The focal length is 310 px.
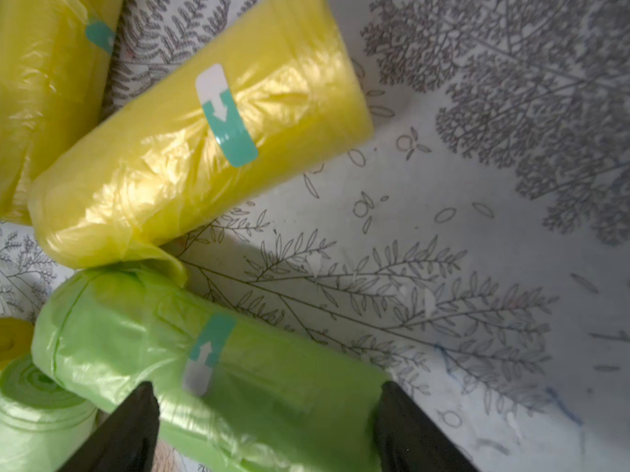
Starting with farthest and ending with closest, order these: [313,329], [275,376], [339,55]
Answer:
[313,329] → [275,376] → [339,55]

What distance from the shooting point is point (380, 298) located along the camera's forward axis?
5.22 inches

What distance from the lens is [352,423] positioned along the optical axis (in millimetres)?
98

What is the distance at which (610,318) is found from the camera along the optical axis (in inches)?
4.66

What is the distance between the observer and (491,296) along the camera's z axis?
125 mm

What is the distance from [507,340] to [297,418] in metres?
0.080

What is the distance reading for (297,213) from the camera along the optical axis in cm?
13.6

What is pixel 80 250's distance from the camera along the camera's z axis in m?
0.110

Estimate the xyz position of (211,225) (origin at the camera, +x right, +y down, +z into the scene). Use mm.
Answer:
(-51, -5, 146)

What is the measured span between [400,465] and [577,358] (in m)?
0.075

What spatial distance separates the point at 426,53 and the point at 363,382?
0.111 meters

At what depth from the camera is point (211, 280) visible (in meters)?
0.148

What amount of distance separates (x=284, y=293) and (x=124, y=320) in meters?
0.066

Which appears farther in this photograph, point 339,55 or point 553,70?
point 553,70

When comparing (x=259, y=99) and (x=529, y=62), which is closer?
(x=259, y=99)

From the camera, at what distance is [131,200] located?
10.1 centimetres

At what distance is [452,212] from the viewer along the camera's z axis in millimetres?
124

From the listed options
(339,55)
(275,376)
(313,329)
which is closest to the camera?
(339,55)

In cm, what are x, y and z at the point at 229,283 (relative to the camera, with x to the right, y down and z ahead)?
(-4.2, 2.1, 14.6)

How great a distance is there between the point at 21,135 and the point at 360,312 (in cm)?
16.4

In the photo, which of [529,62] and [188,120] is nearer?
[188,120]

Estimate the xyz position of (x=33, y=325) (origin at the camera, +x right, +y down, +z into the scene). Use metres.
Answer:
(-0.182, 0.055, 0.177)

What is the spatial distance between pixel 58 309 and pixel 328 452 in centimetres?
11.0
